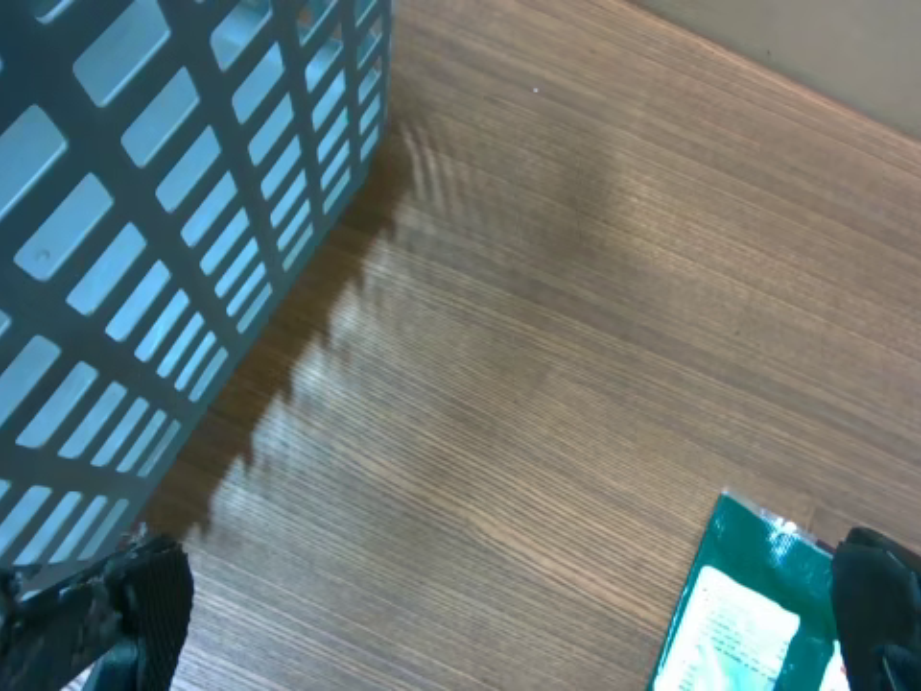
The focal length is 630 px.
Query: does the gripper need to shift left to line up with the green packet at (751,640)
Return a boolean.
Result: False
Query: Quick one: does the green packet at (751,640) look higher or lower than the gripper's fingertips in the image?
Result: In the image, the green packet at (751,640) appears lower than the gripper's fingertips.
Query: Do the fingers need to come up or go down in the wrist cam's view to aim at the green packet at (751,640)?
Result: Needs to go down.
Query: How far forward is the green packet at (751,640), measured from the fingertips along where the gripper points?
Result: The green packet at (751,640) is 5.4 inches ahead.
